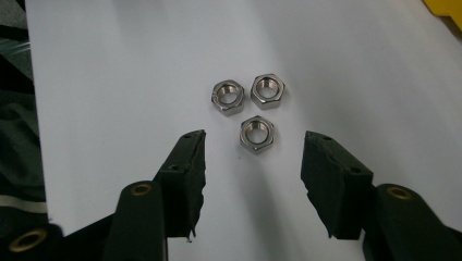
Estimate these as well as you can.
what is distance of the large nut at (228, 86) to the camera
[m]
0.165 metres
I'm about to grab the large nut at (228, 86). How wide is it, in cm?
2.2 centimetres
